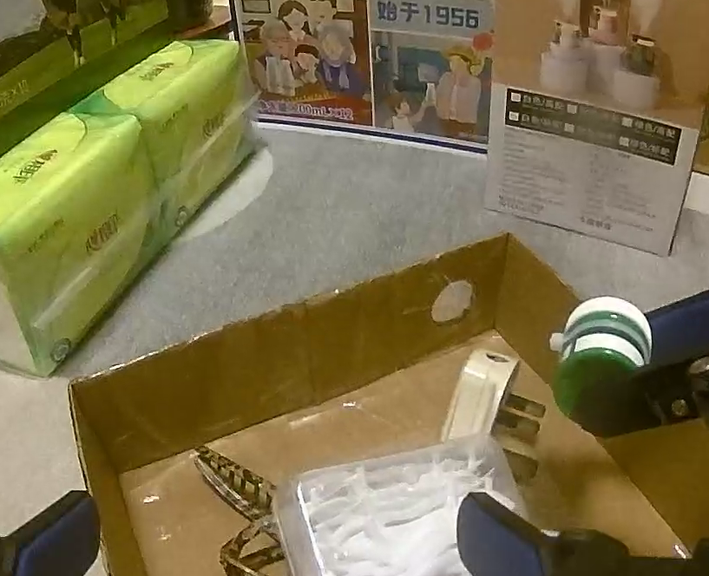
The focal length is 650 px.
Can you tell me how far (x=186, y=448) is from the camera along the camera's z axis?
279 millimetres

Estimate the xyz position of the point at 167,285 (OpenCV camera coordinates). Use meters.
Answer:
(-0.111, -0.002, 0.379)

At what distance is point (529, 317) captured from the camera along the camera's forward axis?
307mm

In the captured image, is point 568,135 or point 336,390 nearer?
point 336,390

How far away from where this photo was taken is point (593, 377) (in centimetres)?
18.3

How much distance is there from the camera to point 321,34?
47.3cm

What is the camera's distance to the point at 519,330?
316 mm

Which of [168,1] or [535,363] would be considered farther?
[168,1]

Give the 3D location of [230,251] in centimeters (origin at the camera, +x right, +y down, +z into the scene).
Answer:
(-7.8, -2.4, 40.4)

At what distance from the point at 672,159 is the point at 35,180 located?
0.356 meters

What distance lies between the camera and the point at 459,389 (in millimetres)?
245

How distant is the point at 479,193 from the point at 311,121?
16.2cm

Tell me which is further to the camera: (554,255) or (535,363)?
(554,255)

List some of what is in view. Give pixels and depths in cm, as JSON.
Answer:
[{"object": "floss-pick case", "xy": [406, 536], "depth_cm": 20.3}, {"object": "plug", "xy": [497, 393], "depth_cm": 24.1}, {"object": "cardboard tray", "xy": [471, 280], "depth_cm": 30.8}]

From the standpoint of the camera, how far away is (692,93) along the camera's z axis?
1.059 ft

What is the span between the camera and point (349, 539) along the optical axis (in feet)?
0.647

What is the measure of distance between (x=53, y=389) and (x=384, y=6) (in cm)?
34.1

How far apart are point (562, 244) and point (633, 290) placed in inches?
2.24
